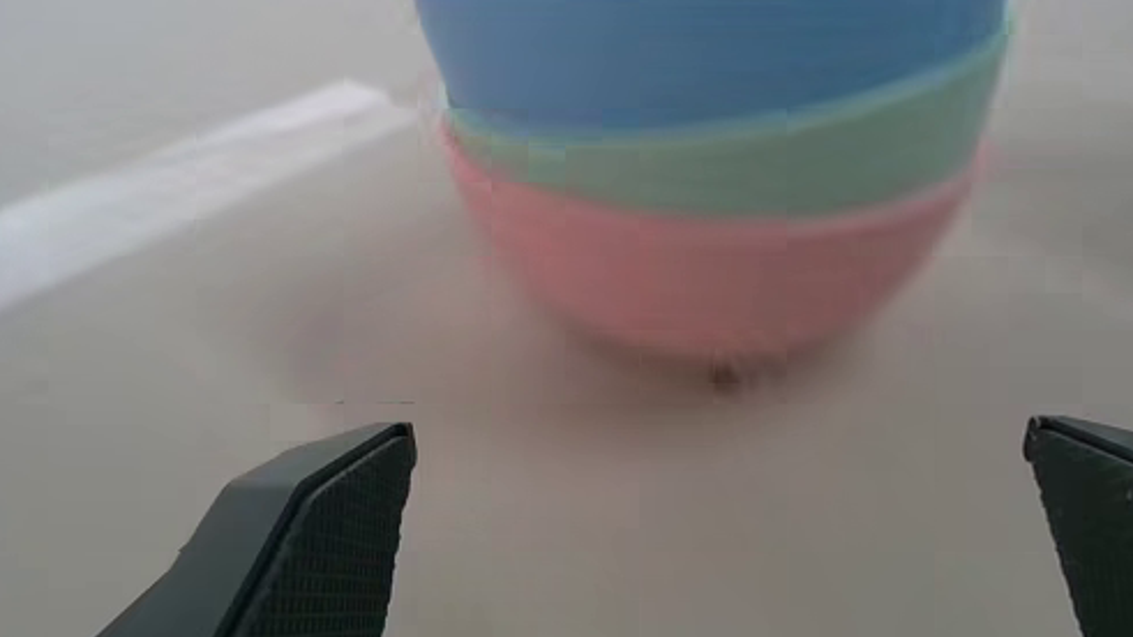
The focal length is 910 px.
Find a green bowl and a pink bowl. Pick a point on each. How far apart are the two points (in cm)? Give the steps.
Green bowl: at (824, 144), depth ≈ 18.2 cm
Pink bowl: at (700, 268), depth ≈ 19.6 cm
Difference in the image plane ≈ 3.3 cm
Depth difference = 19.6 − 18.2 = 1.4 cm
Total distance = √(difference in the image plane² + depth difference²) = √(3.3² + 1.4²) = 3.6 cm
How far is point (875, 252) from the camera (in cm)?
20.2
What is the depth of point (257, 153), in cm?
36.7
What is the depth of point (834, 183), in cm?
18.7
